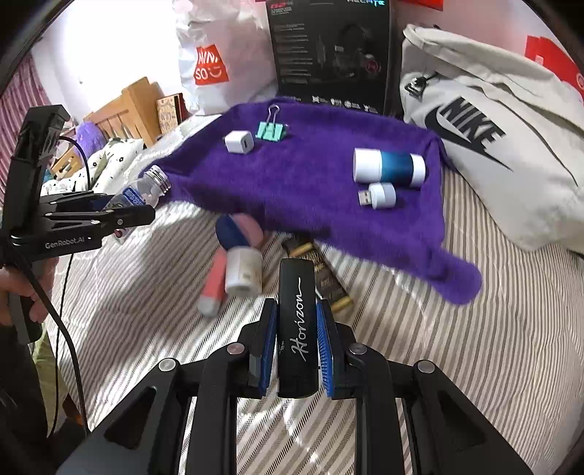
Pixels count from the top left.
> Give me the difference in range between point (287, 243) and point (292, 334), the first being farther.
roughly 8.2 cm
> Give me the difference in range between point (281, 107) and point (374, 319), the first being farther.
roughly 15.1 cm
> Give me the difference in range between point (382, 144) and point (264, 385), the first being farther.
roughly 20.1 cm
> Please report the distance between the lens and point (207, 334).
roughly 16.0 cm
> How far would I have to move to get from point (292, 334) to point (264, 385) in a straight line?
roughly 4.5 cm
